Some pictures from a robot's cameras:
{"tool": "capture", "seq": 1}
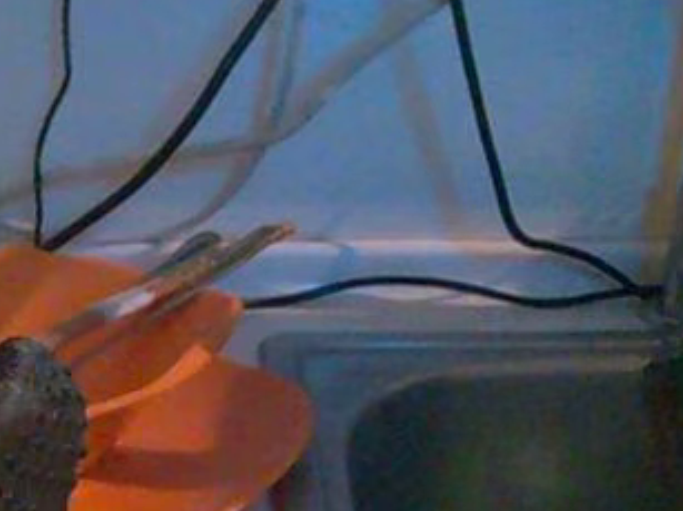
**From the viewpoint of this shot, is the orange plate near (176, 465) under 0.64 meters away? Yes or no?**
Yes

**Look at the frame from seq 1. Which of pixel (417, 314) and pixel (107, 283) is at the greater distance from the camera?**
pixel (417, 314)

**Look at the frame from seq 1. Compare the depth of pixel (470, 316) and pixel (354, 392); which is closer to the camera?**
pixel (354, 392)

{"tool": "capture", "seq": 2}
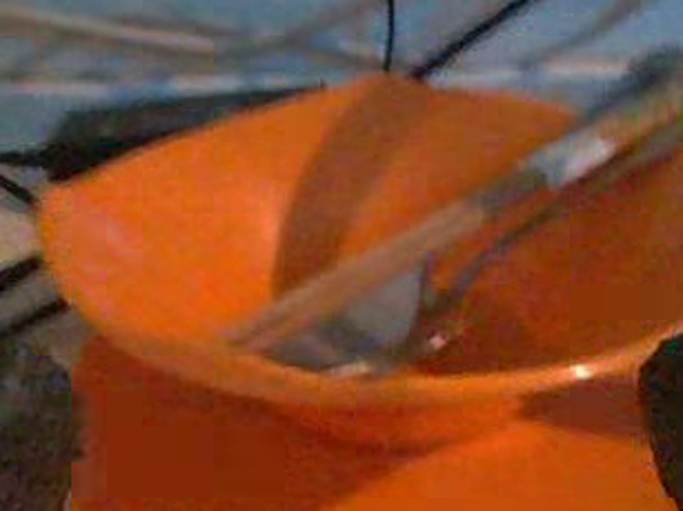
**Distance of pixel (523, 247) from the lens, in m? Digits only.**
0.27

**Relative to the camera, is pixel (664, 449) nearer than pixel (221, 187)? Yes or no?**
Yes

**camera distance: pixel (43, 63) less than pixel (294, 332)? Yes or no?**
No

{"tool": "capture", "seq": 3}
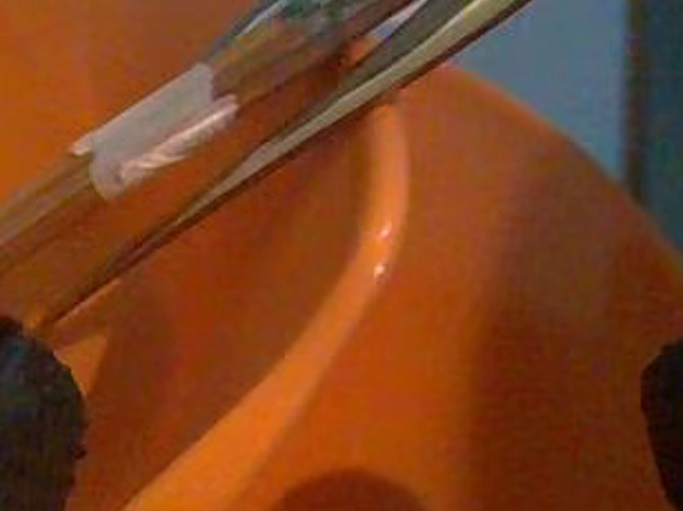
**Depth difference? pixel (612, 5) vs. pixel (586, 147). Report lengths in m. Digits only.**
0.03

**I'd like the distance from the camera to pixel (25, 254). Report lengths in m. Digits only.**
0.13

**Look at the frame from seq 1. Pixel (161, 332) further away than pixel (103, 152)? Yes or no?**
No

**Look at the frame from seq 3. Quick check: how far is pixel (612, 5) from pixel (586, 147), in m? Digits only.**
0.05

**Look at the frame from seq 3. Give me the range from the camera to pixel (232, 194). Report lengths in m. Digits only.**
0.13

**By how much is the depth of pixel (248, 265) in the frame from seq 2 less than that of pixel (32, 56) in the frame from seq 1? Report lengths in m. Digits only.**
0.21

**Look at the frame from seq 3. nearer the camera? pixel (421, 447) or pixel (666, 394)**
pixel (666, 394)

